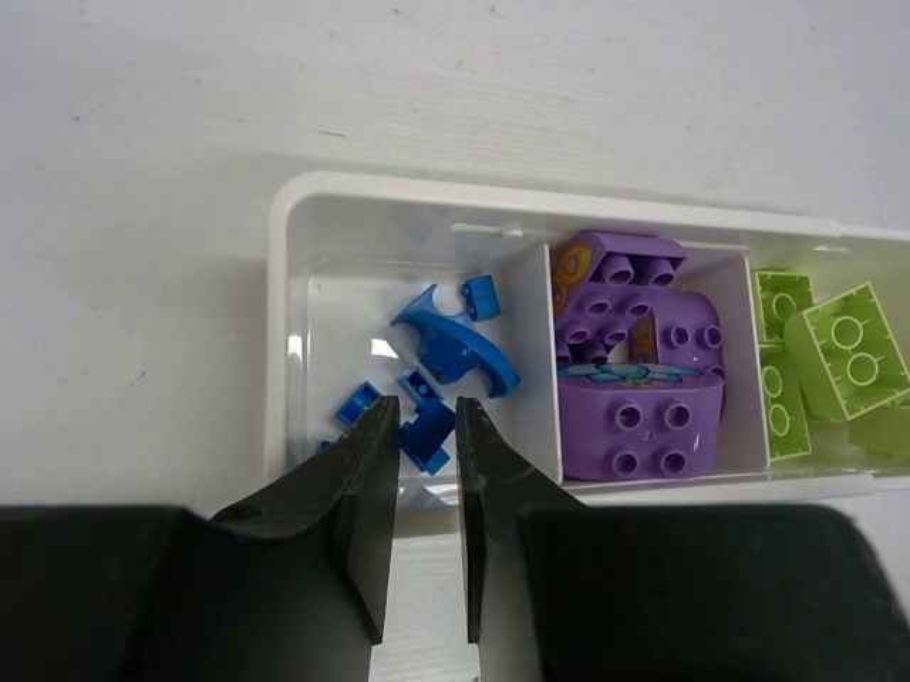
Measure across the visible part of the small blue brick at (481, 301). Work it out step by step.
Actual size ≈ 1.6 cm
Opposite edges: (475, 278), (486, 319)
Size in pixels = √((486 − 475)² + (319 − 278)²) = 42 px
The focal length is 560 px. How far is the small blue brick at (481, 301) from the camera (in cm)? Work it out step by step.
Distance from the camera = focal length × actual size ÷ size in pixels = 560 × 1.6 ÷ 42 = 21.3 cm
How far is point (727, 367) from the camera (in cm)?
22.3
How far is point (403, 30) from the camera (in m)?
0.23
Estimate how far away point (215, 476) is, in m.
0.19
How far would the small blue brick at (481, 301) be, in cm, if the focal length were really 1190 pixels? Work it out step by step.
Distance from the camera = focal length × actual size ÷ size in pixels = 1190 × 1.6 ÷ 42 = 45.3 cm
